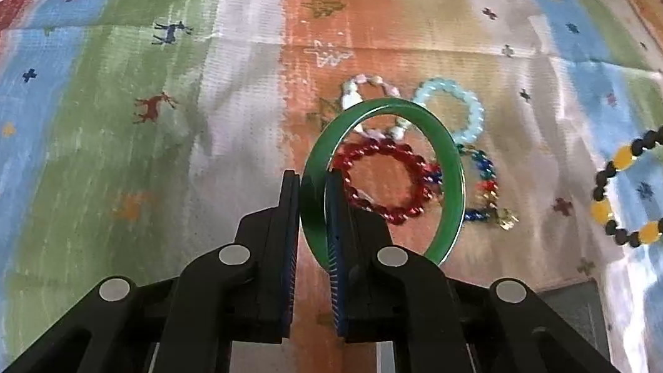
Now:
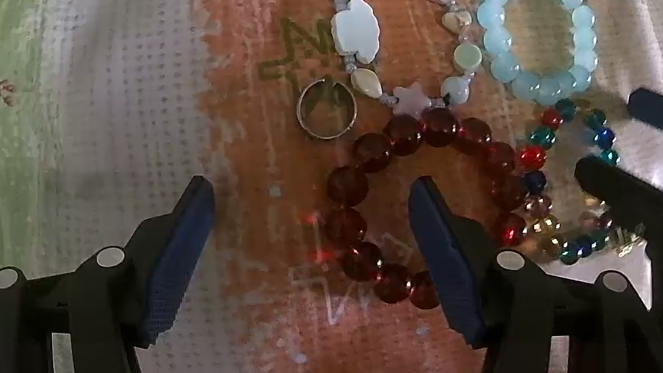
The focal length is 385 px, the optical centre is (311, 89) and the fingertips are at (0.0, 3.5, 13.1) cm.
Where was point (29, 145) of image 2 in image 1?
[183, 130]
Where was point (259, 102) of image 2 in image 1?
[306, 127]
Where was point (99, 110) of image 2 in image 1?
[230, 120]
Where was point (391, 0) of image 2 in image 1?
[370, 94]
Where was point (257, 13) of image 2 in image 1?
[308, 92]
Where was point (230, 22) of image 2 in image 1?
[296, 94]
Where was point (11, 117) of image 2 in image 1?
[174, 115]
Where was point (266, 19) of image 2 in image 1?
[312, 96]
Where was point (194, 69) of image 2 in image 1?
[278, 110]
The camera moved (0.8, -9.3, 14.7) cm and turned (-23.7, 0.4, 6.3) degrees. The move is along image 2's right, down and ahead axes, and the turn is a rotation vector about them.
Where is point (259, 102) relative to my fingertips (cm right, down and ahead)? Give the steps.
Match in image 1: (306, 127)
Lens distortion: small
Corrected for the turn = (306, 127) rotated by (23.7, -0.4, -6.3) degrees = (298, -36)
Shift in y = -36 - 102 = -138 px
Pixels from centre = -36 - 89 = -125 px
Depth = (focal length * move down - pixels from centre * move ahead) / shift = (385 * (-9.3) - (-125) * 14.7) / (-138) = (-3580.5 - (-1837.5)) / (-138) = -1743 / (-138) = 12.6 cm
Right of the camera = (x - centre x) * depth / focal length = (259 - 311) * 12.6 / 385 = -1.7 cm
Down from the camera = (y - centre y) * depth / focal length = (102 - 89) * 12.6 / 385 = 0.4 cm
From the fingertips = (right, down, depth) - fingertips = (-1.7, 0.4, 12.6) - (0.0, 3.5, 13.1) = (-1.7, -3.1, -0.5) cm
Between the fingers? no
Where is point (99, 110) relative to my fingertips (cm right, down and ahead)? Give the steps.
Match in image 1: (230, 120)
Lens distortion: large, but it mostly cancels out here
Corrected for the turn = (230, 120) rotated by (23.7, -0.4, -6.3) degrees = (218, -34)
Shift in y = -34 - 110 = -144 px
Pixels from centre = -34 - 89 = -123 px
Depth = (focal length * move down - pixels from centre * move ahead) / shift = (385 * (-9.3) - (-123) * 14.7) / (-144) = (-3580.5 - (-1808.1)) / (-144) = -1772.4 / (-144) = 12.3 cm
Right of the camera ~ -7.6 cm
Down from the camera ~ 0.7 cm
From the fingertips = (right, down, depth) - fingertips = (-7.6, 0.7, 12.3) - (0.0, 3.5, 13.1) = (-7.6, -2.8, -0.8) cm
Between the fingers? no
